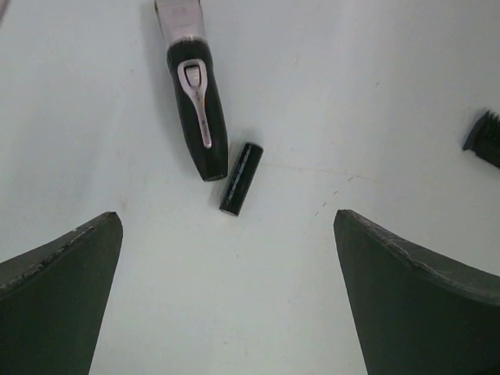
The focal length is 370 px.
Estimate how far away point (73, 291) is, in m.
0.10
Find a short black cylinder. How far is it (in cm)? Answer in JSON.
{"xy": [247, 163], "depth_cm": 32.7}
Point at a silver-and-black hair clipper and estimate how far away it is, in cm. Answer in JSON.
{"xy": [178, 9], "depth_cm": 34.5}
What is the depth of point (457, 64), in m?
0.37
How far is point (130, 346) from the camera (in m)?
0.30
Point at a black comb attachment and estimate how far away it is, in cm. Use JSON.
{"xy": [496, 137], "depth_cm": 34.4}
